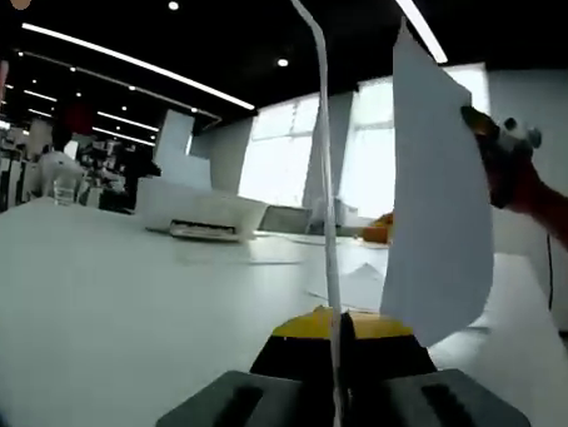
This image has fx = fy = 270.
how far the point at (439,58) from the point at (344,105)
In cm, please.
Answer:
148.5 cm
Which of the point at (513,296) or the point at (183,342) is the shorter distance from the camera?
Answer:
the point at (183,342)
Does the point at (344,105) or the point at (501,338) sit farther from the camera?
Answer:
the point at (344,105)
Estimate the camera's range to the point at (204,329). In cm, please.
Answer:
23.7 cm
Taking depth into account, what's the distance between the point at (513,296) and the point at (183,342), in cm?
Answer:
58.8 cm
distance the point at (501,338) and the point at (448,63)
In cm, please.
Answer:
301.1 cm
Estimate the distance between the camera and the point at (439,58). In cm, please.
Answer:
190.8 cm
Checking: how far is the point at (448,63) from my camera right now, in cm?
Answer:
211.3 cm
